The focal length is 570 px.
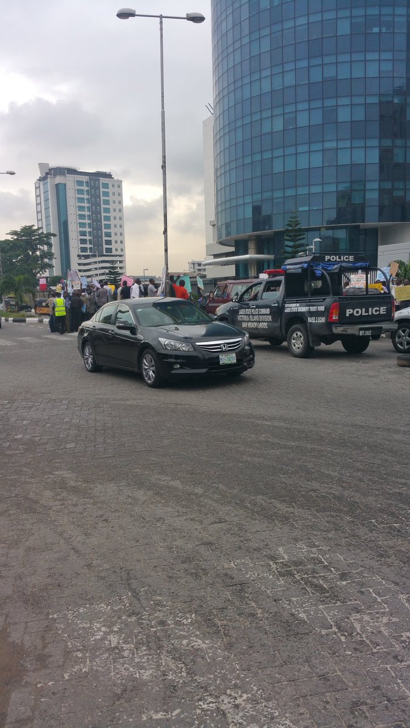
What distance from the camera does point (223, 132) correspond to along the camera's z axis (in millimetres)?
72875

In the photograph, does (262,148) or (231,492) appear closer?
(231,492)

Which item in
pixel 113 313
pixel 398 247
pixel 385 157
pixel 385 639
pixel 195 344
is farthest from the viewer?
pixel 385 157

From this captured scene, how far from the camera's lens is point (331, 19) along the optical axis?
60.2 metres

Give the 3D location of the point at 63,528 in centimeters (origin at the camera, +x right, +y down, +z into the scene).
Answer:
(-107, 124, 432)

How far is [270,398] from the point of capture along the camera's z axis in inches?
353

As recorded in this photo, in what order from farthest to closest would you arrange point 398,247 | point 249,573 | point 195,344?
point 398,247 → point 195,344 → point 249,573

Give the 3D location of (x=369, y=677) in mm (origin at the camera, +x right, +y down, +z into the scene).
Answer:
(741, 1420, 2576)

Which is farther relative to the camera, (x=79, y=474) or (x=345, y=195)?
(x=345, y=195)

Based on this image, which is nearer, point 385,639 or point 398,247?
point 385,639

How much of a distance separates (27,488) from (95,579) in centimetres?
196

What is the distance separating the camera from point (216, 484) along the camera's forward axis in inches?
203

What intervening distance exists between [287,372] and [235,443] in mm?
5356

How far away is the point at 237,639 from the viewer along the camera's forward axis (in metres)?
2.88

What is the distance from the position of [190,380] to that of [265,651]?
323 inches

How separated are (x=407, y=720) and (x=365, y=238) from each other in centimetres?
6688

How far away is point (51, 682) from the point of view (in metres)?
2.62

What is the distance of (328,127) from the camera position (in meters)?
62.0

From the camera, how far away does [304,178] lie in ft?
210

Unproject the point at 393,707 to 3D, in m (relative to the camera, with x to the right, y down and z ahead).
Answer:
(0.80, 1.45, 2.40)

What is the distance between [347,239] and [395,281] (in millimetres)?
47221

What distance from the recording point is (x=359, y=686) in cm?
253

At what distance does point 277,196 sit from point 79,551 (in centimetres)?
6647
